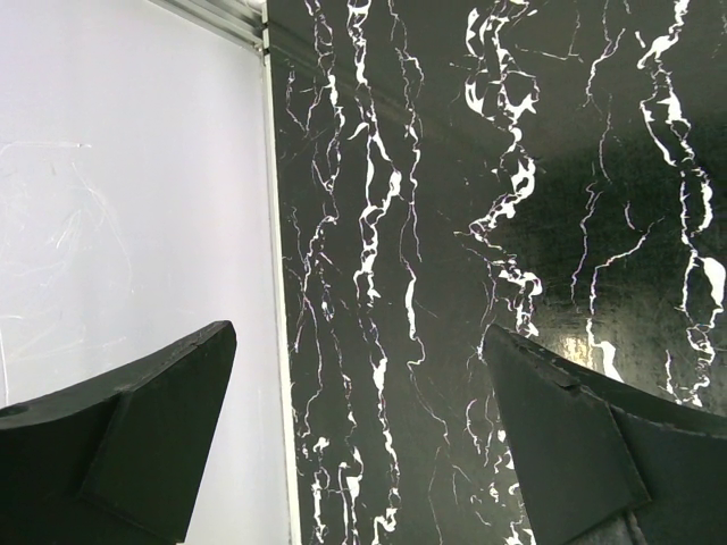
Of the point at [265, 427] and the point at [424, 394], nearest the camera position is the point at [424, 394].
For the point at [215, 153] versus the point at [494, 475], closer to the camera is the point at [494, 475].
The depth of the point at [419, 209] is 14.1 inches.
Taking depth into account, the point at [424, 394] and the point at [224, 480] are 9.5 inches apart.
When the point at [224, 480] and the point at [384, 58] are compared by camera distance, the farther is the point at [224, 480].
